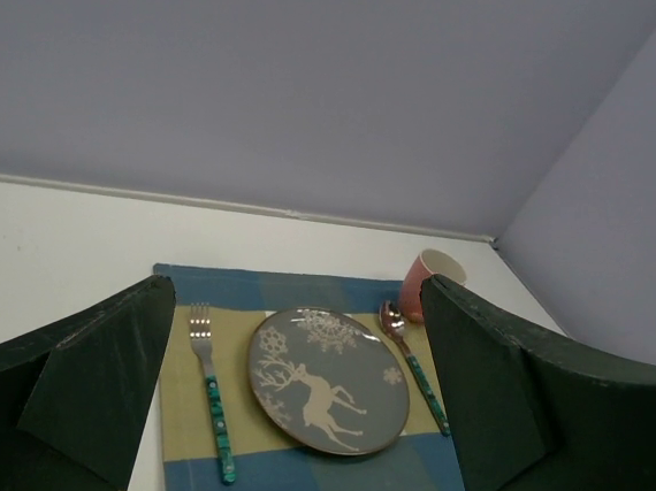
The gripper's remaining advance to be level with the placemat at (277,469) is 1.5cm.
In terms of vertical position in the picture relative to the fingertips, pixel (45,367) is further down.
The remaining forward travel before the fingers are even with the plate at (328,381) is 12.4cm.
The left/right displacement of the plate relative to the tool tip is 2.3cm right.
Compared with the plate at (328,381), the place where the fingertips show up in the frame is higher.
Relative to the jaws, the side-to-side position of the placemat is 3.1cm left.
